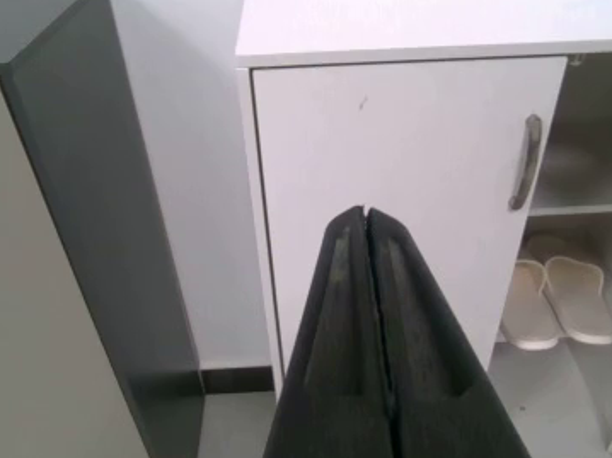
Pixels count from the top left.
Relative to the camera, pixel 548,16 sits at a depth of 51.0 cm.
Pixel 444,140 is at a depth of 50.9 cm.
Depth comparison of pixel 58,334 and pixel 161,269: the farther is pixel 161,269.
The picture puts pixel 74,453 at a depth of 79.6 cm.
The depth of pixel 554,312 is 80.2 cm.
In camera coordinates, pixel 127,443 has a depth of 78.8 cm.
